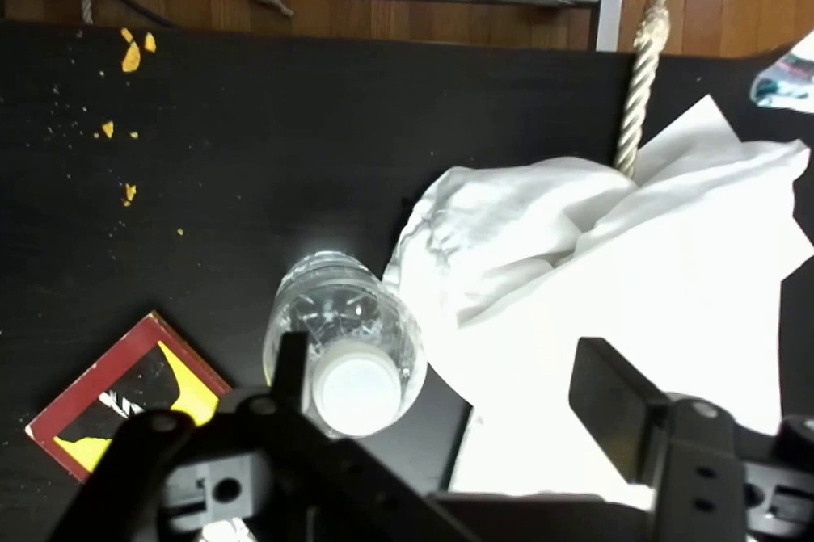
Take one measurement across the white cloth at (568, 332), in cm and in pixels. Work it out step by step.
Physical size ≈ 24.5 cm
Endpoints: (436, 369), (792, 270)
Size in the image = sqrt((792 - 436)^2 + (369 - 270)^2) = 370 px
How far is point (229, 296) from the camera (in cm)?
37.4
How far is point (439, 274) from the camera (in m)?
0.341
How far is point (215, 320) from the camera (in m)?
0.376
